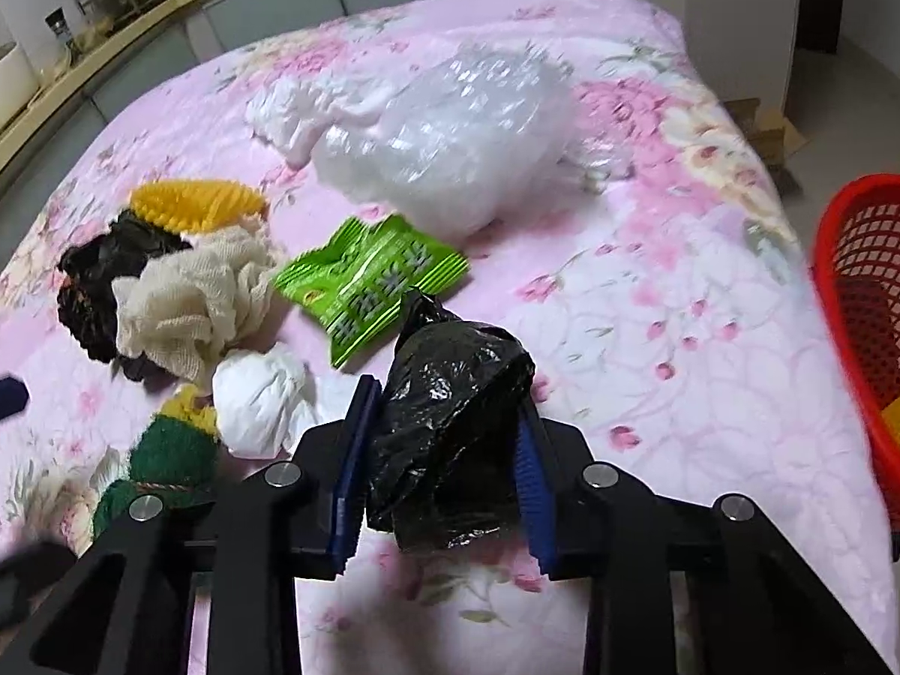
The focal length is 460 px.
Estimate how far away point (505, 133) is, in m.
0.147
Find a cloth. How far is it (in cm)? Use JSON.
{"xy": [193, 301], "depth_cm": 14.0}
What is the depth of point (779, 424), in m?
0.106
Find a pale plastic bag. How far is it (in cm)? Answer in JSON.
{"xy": [460, 148], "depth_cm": 15.1}
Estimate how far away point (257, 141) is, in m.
0.309
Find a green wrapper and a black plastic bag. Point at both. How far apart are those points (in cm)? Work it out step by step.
Green wrapper: at (352, 283), depth ~ 16.1 cm
Black plastic bag: at (439, 457), depth ~ 9.6 cm
Offset across the image ~ 4.8 cm
Depth offset = 16.1 - 9.6 = 6.5 cm
Straight-line distance = sqrt(offset across the image**2 + depth offset**2) = sqrt(4.8**2 + 6.5**2) = 8.1 cm
